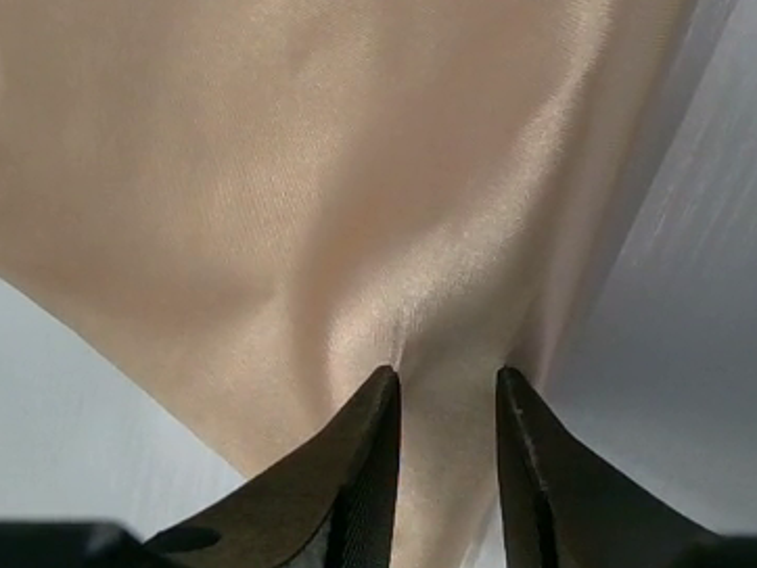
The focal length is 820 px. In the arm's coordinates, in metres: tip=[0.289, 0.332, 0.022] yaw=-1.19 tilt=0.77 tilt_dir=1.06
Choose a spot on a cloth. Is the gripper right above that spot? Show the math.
Cloth: pixel (272, 80)
Spot straight below the gripper: (460, 378)
Error right in the picture ≈ -0.043 m
Error up in the picture ≈ 0.053 m
Picture right, in the arm's axes = (cos(yaw), sin(yaw)) = (cos(-1.19), sin(-1.19)) = (0.372, -0.928)
Picture up, in the arm's axes = (-sin(yaw), cos(yaw)) = (0.928, 0.372)
Move = error right × picture right + error up × picture up = -0.043 × (0.372, -0.928) + 0.053 × (0.928, 0.372) = (0.033, 0.060) m
Goal = tip + move = (0.289, 0.332) + (0.033, 0.060) = (0.322, 0.392) m
Length of the move = √(0.033² + 0.060²) = 0.068 m
Lined up (within 0.02 m)? 0.068 ≥ 0.02, so no
